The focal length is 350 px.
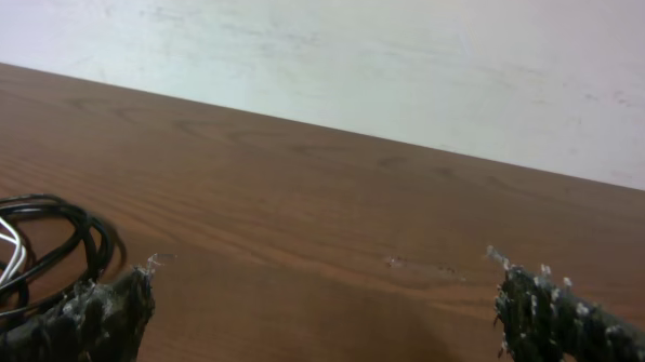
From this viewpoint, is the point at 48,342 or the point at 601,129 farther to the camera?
the point at 601,129

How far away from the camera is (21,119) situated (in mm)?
511

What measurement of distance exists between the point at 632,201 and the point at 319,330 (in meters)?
0.541

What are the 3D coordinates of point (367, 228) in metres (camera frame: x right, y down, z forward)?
(0.050, 0.054, 0.398)

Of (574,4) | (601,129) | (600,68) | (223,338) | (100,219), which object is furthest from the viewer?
(601,129)

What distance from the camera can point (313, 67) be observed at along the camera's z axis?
0.583m

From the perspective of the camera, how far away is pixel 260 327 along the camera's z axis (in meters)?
0.274

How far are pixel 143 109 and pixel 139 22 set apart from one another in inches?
6.16

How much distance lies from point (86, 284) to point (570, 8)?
0.650m

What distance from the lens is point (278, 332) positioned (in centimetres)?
27.4

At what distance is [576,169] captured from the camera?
0.580 meters

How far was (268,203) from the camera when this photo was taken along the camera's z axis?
1.360 ft

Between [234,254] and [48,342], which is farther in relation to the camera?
[234,254]

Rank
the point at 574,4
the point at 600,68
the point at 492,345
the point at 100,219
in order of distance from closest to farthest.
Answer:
1. the point at 492,345
2. the point at 100,219
3. the point at 574,4
4. the point at 600,68

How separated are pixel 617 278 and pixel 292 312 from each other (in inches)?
13.84

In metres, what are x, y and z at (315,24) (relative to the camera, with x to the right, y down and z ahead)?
(-0.011, -0.247, 0.549)

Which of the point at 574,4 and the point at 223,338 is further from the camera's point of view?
the point at 574,4

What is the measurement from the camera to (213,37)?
1.936 feet

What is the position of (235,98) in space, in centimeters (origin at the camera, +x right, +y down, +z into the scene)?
(-16.0, -15.1, 63.8)

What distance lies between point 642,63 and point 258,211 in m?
0.565

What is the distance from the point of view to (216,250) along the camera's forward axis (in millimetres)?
340

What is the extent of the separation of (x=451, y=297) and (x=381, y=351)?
0.095m

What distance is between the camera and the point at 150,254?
324 mm
